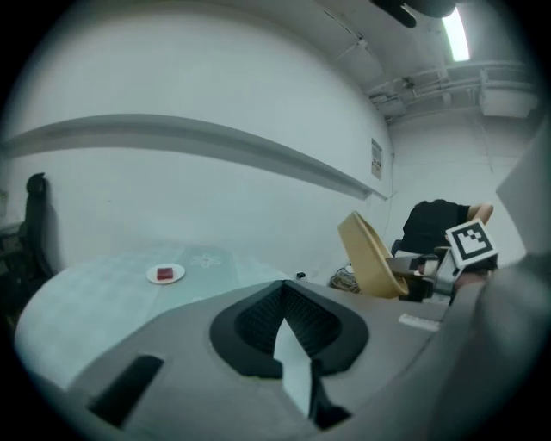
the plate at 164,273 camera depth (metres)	0.39
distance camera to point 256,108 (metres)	0.73
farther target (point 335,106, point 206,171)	point 335,106
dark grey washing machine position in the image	Dark grey washing machine not found.
